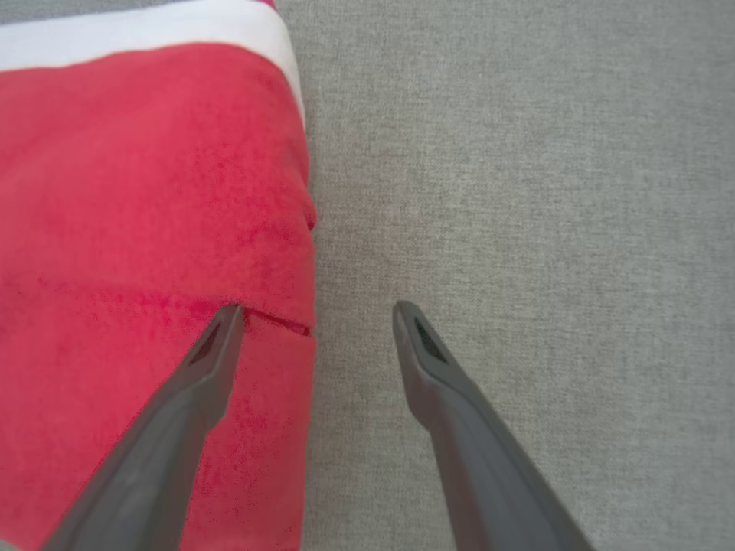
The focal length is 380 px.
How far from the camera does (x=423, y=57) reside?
157 mm

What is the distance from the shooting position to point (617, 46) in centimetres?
15.8

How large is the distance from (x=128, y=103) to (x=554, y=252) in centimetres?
14.7

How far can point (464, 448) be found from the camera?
6.8 cm

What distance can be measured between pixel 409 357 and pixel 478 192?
8.0 centimetres

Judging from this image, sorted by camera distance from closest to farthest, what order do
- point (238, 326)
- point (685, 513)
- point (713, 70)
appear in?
point (238, 326)
point (685, 513)
point (713, 70)

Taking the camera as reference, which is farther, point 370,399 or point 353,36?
point 353,36

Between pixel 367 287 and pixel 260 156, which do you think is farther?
pixel 367 287

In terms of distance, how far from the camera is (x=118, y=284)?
100 mm

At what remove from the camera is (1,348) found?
101 mm

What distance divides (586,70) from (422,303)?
0.110 metres

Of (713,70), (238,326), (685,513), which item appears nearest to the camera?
(238,326)

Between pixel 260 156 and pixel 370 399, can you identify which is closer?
pixel 260 156

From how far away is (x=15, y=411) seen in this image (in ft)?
0.329

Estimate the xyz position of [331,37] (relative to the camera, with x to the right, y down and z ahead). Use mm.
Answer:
(-15, -98, 160)

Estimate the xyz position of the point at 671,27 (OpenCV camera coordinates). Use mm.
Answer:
(120, -98, 160)

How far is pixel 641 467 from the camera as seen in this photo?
0.438 feet

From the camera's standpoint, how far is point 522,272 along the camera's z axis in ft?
0.463

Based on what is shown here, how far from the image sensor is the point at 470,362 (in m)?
0.137

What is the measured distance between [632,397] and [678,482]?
0.114 ft

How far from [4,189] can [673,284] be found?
22.3 cm

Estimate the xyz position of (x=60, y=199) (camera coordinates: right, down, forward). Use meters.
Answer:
(-0.088, -0.022, 0.101)

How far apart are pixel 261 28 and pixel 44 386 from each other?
0.402 feet
